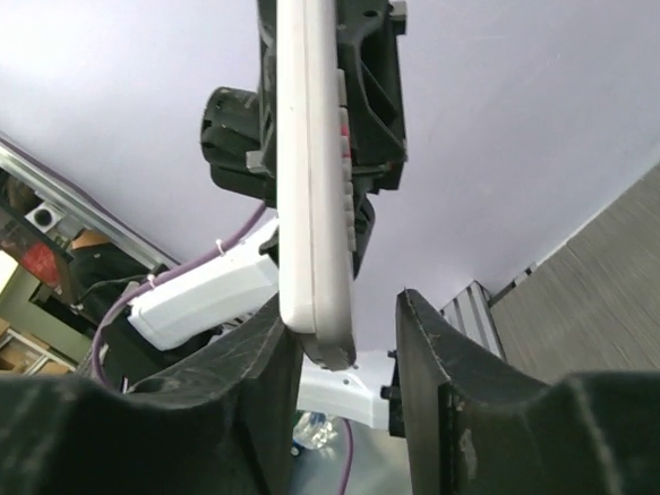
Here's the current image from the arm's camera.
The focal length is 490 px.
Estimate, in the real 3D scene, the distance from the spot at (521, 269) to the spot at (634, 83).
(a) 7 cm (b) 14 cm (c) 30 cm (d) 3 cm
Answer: (c) 30 cm
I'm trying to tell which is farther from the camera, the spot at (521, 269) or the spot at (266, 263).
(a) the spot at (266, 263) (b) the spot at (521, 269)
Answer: (b) the spot at (521, 269)
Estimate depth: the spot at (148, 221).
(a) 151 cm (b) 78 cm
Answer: (b) 78 cm
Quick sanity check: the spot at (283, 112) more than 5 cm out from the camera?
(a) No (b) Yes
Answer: (b) Yes
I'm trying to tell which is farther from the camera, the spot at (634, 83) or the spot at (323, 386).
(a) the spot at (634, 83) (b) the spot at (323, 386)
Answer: (a) the spot at (634, 83)
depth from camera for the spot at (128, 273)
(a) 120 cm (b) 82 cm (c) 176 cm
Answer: (b) 82 cm
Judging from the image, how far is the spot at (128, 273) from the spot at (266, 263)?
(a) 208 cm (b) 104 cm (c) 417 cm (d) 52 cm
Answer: (d) 52 cm
